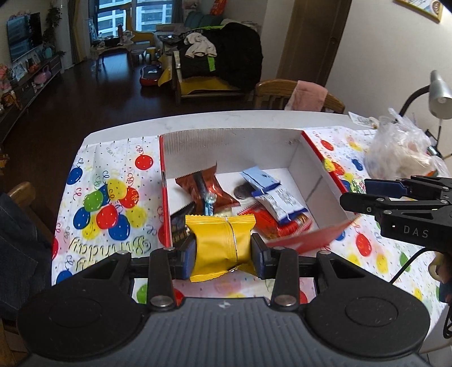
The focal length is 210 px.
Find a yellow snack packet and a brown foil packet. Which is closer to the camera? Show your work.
Yellow snack packet: pixel (223, 246), depth ≈ 13.9 cm
Brown foil packet: pixel (201, 182), depth ≈ 34.4 cm
Comparison: 13.9 < 34.4
Closer: yellow snack packet
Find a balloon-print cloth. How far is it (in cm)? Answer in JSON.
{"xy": [341, 147], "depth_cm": 57.5}
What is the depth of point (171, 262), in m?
0.10
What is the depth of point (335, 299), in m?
0.06
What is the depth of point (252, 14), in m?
1.68
